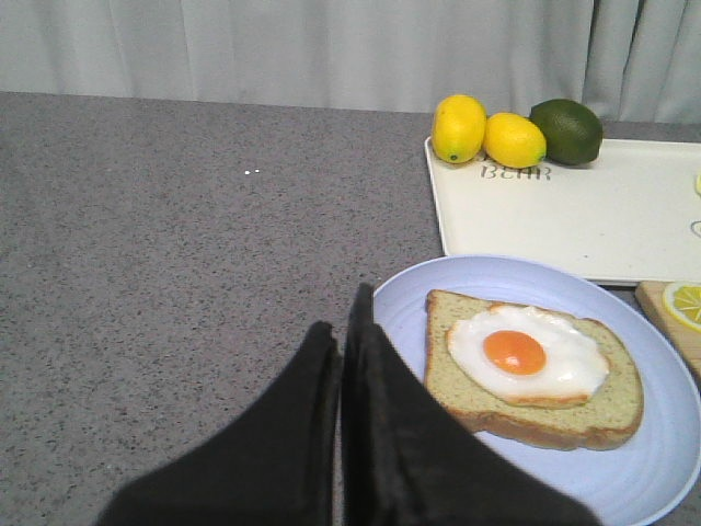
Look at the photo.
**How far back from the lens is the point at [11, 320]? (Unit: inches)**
The camera is 16.4 inches from the point at [11, 320].

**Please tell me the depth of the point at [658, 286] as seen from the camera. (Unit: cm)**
I'd say 44.6 centimetres.

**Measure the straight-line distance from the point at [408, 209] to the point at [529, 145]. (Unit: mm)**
Close to 160 millimetres.

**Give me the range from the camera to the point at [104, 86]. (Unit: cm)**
Around 73.4 centimetres.

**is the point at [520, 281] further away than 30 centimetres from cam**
yes

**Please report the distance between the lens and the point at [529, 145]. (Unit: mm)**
Approximately 593 millimetres.

